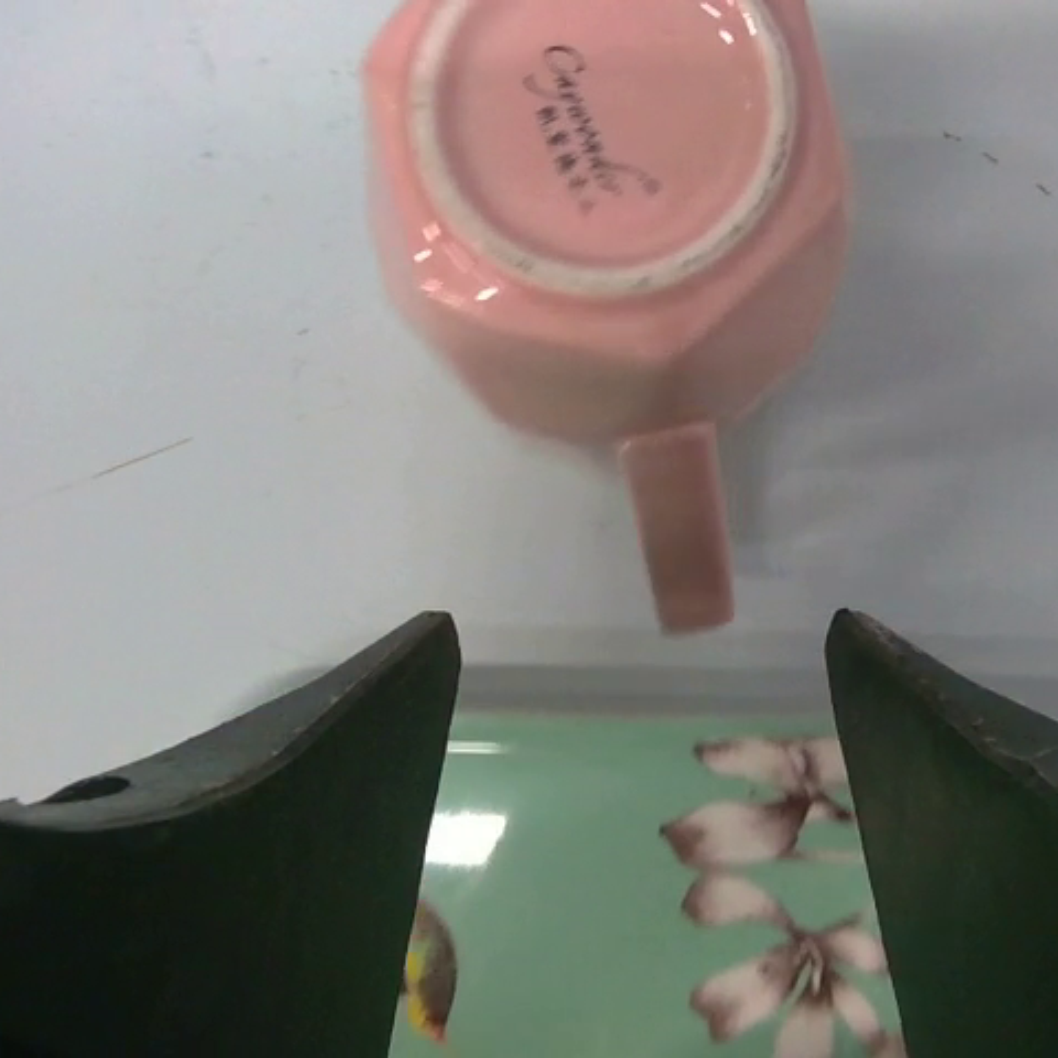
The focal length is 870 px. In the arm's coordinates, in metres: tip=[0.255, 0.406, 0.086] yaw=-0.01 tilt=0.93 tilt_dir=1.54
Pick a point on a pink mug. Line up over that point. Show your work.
Pink mug: pixel (609, 181)
Going straight down, the gripper lands at: (634, 610)
Gap right in the picture ≈ -0.004 m
Gap up in the picture ≈ 0.060 m
Picture right, in the arm's axes = (cos(yaw), sin(yaw)) = (cos(-0.01), sin(-0.01)) = (1.000, -0.010)
Picture up, in the arm's axes = (-sin(yaw), cos(yaw)) = (0.010, 1.000)
Move = gap right · picture right + gap up · picture up = -0.004 · (1.000, -0.010) + 0.060 · (0.010, 1.000) = (-0.003, 0.060) m
Target = tip + move = (0.255, 0.406) + (-0.003, 0.060) = (0.252, 0.466) m
Distance to move = √((-0.003)² + 0.060²) = 0.060 m
Lined up before moving (within 0.02 m)? 0.060 ≥ 0.02, so no
